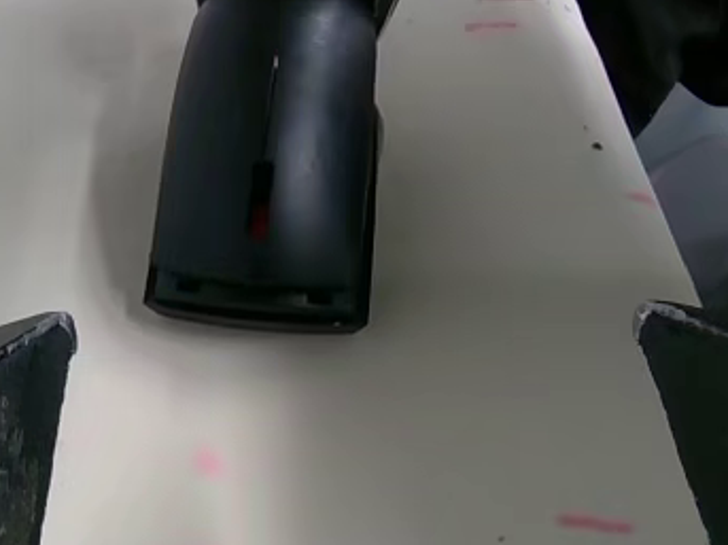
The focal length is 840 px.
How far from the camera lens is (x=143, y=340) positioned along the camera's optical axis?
212 mm

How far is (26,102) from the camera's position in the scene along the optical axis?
0.272 meters

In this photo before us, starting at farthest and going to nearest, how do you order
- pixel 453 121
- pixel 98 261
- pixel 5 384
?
pixel 453 121
pixel 98 261
pixel 5 384

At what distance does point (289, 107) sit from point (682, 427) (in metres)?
0.140

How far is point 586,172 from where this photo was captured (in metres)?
0.269

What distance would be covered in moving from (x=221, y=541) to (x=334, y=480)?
2.9 cm

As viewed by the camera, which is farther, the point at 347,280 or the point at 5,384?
the point at 347,280

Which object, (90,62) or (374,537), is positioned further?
(90,62)

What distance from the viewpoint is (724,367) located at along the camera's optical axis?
8.9 cm

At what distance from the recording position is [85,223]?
23.7cm

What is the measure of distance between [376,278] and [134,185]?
0.080 m

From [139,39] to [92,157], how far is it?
6.7 centimetres

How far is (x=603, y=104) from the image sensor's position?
11.58 inches

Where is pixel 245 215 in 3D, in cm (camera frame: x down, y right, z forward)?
(-1.4, -2.9, 20.2)

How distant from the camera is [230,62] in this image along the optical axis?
217mm

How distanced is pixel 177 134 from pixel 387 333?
0.254 feet

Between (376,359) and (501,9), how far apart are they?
0.179 meters

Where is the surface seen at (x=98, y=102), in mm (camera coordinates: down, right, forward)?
(-58, -90, 274)

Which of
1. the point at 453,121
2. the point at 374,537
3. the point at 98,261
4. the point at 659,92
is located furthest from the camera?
the point at 659,92

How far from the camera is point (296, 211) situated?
20.3 cm

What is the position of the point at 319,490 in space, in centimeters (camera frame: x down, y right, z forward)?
(4.9, -1.0, 18.8)

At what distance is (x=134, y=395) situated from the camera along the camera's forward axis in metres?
0.201

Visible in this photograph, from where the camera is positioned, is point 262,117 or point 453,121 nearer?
point 262,117
